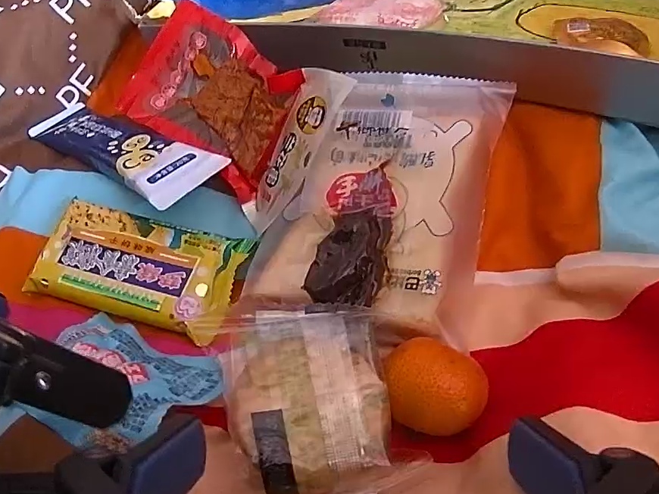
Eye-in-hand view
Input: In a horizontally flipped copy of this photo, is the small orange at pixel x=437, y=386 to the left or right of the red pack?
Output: left
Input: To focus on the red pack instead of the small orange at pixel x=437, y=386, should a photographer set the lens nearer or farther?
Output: farther
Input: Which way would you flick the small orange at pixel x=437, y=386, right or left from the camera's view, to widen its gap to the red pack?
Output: right
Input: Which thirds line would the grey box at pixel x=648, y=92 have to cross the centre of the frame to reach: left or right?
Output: left
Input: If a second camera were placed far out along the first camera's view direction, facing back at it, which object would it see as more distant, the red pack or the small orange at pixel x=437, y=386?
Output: the small orange
